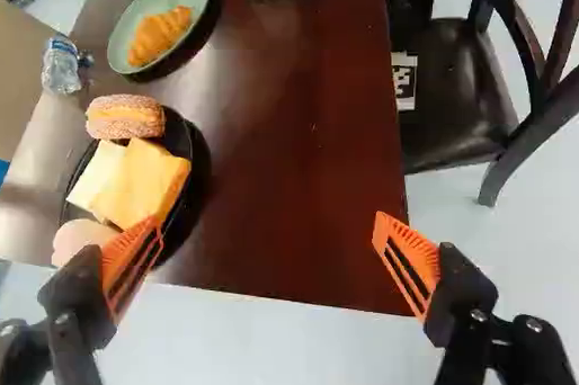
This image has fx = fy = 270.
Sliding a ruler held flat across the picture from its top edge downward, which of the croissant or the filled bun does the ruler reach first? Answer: The croissant
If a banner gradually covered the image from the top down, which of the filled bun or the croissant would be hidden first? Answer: The croissant
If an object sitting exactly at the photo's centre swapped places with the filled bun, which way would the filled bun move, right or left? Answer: Right
